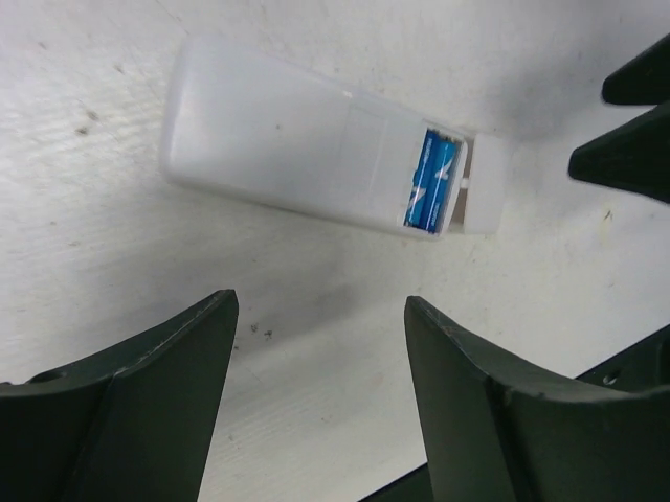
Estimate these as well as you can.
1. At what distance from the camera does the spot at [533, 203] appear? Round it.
Maybe 0.24 m.
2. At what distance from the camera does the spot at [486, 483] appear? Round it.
Maybe 0.07 m.
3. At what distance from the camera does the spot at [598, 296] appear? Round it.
Maybe 0.28 m.
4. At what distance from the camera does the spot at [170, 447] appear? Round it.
Maybe 0.09 m.
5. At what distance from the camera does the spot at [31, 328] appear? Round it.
Maybe 0.15 m.
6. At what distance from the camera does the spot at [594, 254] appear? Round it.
Maybe 0.27 m.
